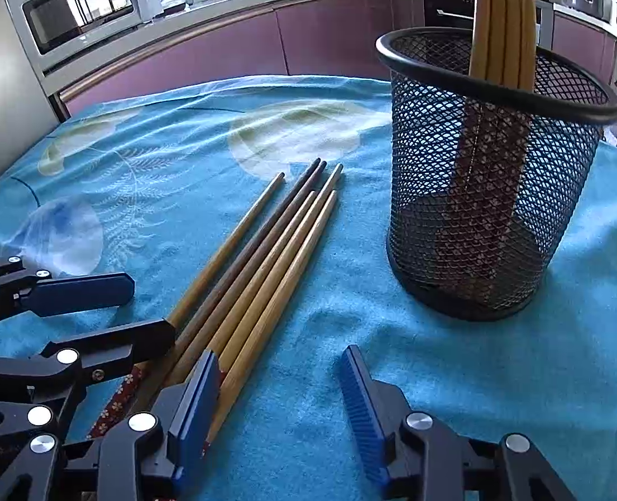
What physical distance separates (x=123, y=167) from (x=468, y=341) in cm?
29.2

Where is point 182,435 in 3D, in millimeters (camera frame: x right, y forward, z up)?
(-29, 69, -44)

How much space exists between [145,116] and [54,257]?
0.718 ft

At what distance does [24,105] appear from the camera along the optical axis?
1.274 feet

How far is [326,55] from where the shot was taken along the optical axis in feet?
4.042

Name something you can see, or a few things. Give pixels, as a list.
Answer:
- microwave (85, 5)
- cloth (610, 334)

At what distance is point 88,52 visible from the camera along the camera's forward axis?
599 millimetres

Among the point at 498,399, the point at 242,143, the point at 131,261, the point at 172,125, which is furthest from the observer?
the point at 172,125

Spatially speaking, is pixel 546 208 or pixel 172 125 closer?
pixel 546 208

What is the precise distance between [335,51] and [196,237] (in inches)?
54.55

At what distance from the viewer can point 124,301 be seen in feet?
0.522

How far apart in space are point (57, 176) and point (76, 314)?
0.224 meters

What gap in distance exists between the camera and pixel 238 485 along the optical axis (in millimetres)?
98

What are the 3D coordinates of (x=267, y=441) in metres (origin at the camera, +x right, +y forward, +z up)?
(-0.014, 0.109, -0.068)

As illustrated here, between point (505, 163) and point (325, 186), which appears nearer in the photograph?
point (505, 163)

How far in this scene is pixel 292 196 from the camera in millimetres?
198

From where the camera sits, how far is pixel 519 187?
0.292 ft

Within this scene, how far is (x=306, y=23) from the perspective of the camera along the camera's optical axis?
1063mm
